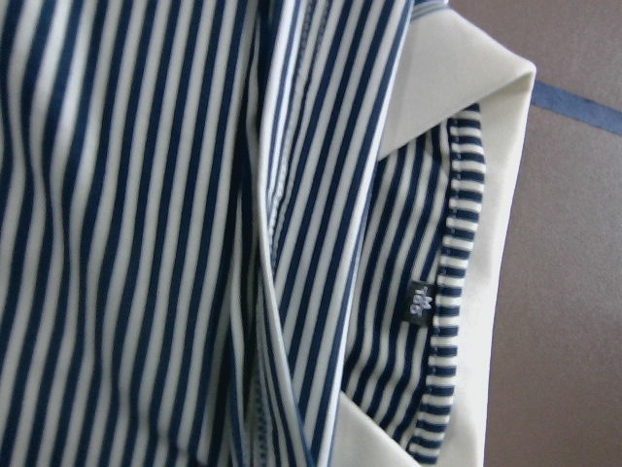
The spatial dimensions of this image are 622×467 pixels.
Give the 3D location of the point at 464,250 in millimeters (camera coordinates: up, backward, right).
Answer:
(-6, -154, 52)

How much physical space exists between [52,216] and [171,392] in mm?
59

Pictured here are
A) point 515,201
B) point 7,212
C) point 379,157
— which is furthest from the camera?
point 515,201

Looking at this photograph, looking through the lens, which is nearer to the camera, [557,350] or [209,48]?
[209,48]

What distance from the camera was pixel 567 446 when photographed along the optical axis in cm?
18.7

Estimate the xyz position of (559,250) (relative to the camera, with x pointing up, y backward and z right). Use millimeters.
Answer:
(-8, -185, 102)

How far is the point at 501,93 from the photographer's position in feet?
0.52

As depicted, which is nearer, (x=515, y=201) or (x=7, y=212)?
(x=7, y=212)

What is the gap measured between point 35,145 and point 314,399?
0.10 meters

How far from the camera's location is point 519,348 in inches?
7.05

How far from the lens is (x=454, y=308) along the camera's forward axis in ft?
0.50

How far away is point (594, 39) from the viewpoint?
7.53 inches

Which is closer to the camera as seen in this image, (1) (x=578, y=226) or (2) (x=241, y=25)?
(2) (x=241, y=25)

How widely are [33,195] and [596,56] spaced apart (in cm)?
21.9

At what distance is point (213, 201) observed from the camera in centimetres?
13.2

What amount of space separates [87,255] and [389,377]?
10.0cm

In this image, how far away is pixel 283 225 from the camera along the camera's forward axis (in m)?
0.14

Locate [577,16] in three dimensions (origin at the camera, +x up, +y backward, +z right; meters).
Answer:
(0.091, -0.188, 0.111)

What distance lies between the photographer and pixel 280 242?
0.440 feet

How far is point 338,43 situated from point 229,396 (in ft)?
0.36

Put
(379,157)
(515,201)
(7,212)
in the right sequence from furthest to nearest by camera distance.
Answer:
1. (515,201)
2. (379,157)
3. (7,212)

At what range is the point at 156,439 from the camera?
131mm

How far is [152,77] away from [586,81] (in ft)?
0.57
